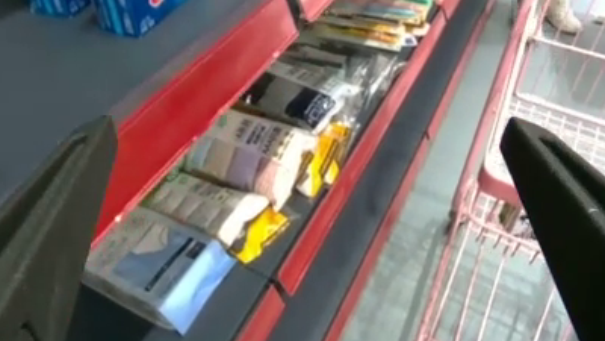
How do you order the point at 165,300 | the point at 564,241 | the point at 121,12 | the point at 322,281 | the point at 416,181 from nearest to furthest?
the point at 564,241 → the point at 121,12 → the point at 165,300 → the point at 322,281 → the point at 416,181

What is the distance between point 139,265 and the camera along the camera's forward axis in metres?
0.633

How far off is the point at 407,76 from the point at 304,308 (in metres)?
0.534

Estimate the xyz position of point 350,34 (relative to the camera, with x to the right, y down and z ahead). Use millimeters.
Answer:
(103, -295, 1084)

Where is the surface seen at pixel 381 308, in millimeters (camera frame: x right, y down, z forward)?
(190, 332, 1226)

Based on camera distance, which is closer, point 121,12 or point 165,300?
point 121,12

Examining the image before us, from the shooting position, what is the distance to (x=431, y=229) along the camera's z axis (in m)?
1.386

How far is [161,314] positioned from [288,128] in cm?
33.2

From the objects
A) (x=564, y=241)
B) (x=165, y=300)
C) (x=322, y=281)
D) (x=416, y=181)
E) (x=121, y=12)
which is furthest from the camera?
(x=416, y=181)

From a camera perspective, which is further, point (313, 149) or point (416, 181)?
point (416, 181)

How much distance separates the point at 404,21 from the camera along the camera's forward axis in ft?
3.682

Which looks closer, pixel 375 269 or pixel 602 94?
pixel 375 269

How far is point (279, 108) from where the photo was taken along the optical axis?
0.798 metres

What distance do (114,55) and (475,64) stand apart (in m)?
1.788

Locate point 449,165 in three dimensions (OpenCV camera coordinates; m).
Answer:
(0.447, -0.013, 1.542)

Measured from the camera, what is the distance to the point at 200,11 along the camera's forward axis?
1.122 ft

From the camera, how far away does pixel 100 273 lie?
0.622m

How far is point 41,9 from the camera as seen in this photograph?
0.342 meters

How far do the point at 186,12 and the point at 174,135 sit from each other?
0.101 meters

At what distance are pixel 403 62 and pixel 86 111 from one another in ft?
2.795

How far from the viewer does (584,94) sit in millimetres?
1842

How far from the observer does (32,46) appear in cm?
31.6

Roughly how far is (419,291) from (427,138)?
0.466 m
